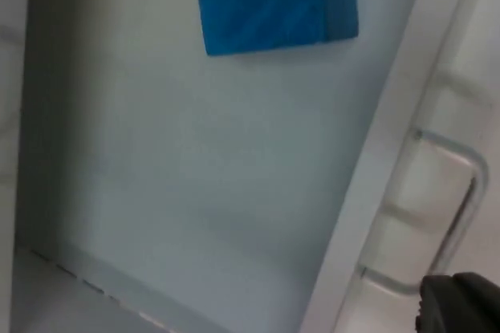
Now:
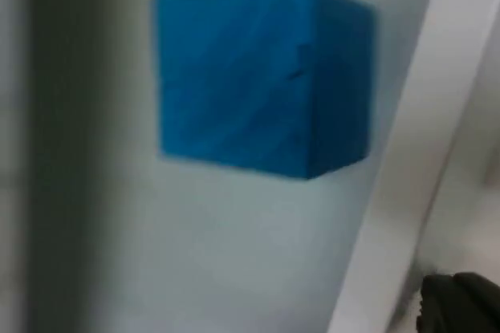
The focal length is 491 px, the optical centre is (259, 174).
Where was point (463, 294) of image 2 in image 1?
on the gripper
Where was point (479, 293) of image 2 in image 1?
on the gripper
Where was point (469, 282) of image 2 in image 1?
on the gripper
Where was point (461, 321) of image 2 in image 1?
on the gripper
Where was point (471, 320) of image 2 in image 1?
on the gripper
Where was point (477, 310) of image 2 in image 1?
on the gripper
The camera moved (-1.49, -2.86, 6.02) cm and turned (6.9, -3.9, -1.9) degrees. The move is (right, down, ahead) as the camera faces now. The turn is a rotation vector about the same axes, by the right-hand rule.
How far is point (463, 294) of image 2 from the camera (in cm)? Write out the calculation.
Same point in image 1: it moves with the camera, so can't triangulate
Estimated depth ≈ 10.5 cm
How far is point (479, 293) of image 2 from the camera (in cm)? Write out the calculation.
Same point in image 1: it moves with the camera, so can't triangulate
Estimated depth ≈ 10.5 cm
